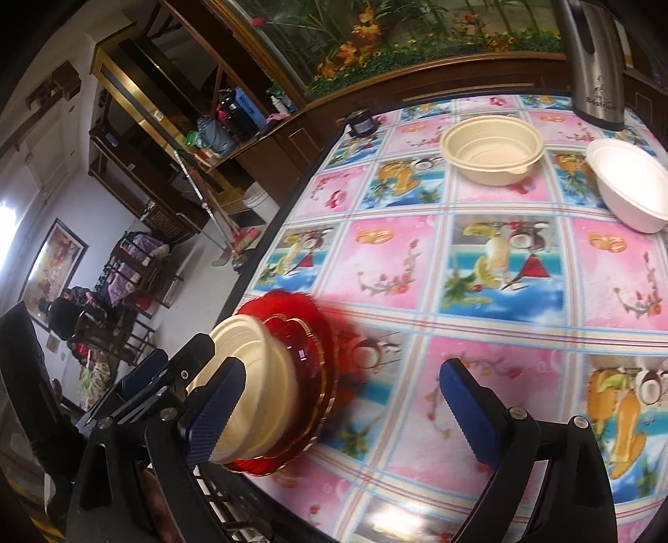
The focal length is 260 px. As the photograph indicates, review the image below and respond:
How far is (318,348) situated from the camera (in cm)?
23.6

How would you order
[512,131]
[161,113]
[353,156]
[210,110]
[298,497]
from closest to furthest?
[298,497] < [512,131] < [353,156] < [161,113] < [210,110]

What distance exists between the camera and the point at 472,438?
74 millimetres

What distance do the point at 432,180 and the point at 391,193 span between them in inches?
2.51

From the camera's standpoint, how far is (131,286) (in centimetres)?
218.5

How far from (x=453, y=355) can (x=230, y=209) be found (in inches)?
96.75

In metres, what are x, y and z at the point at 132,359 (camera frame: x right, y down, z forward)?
(-2.536, 0.867, 2.272)

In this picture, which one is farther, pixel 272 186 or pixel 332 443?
pixel 272 186

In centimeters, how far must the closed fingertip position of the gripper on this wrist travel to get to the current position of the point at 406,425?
10.8

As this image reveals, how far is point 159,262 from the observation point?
8.152 ft

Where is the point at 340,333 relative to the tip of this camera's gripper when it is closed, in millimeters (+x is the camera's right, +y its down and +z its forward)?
(-2, 12, 139)

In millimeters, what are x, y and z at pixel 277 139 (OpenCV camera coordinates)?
(-374, -864, 1288)

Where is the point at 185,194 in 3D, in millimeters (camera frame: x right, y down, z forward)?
(-2394, -1424, 3236)

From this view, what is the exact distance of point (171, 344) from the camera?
6.757ft

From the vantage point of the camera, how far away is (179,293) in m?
2.540

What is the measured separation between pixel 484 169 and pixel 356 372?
9.95 inches

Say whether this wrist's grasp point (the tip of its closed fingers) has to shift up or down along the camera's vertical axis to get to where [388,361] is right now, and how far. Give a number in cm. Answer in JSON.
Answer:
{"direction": "down", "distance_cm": 3.1}

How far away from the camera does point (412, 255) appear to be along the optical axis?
0.275 meters

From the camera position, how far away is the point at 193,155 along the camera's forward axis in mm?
1651

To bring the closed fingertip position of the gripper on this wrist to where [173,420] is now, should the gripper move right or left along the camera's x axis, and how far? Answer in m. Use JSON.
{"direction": "left", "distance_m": 0.058}

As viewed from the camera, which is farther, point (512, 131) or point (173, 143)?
point (173, 143)

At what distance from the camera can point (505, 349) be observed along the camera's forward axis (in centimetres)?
17.5

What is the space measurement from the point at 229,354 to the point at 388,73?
1.293m

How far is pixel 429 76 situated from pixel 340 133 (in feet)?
2.355

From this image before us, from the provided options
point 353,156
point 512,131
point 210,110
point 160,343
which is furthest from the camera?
point 160,343

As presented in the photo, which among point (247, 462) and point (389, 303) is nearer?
point (247, 462)

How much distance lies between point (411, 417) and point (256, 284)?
1.008ft
